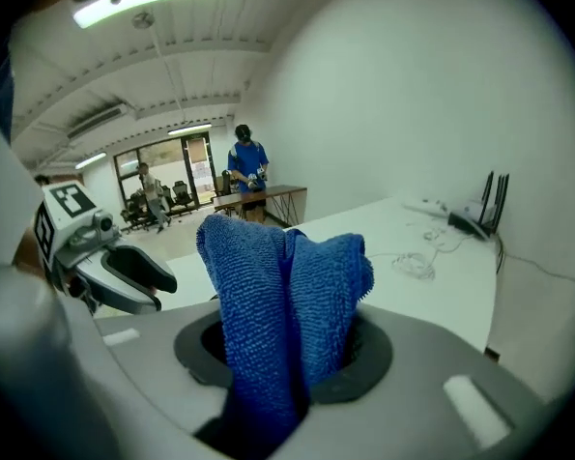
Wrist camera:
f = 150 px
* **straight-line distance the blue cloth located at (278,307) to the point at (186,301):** 30 centimetres
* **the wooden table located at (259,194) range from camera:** 148 centimetres
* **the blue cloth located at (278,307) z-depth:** 6 centimetres
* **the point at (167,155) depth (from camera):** 321 centimetres
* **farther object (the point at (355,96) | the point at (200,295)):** the point at (355,96)
